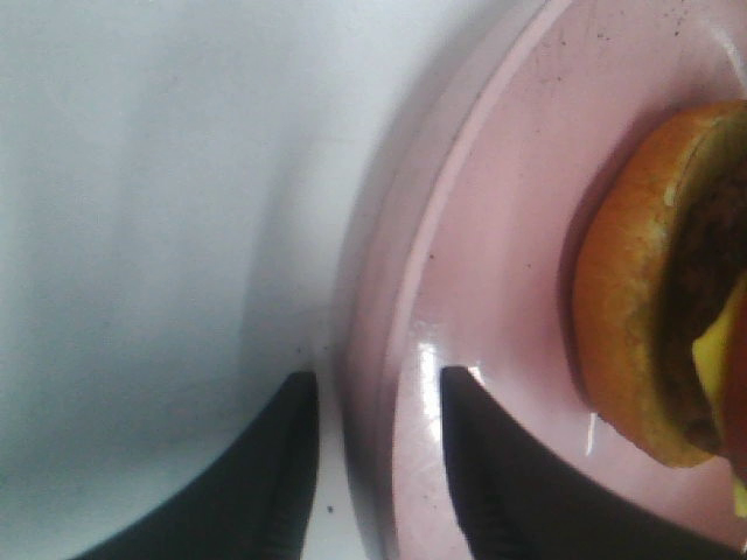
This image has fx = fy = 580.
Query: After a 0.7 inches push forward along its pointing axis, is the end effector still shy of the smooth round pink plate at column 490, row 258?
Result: yep
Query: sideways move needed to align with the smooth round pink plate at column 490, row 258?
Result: right 25 millimetres
